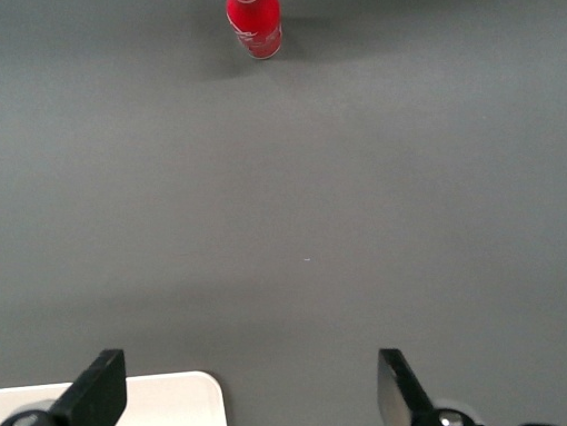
fingertips—the bottle located at 252,2 distance?
(A) 31.0 centimeters
(B) 16.4 centimeters
-> A
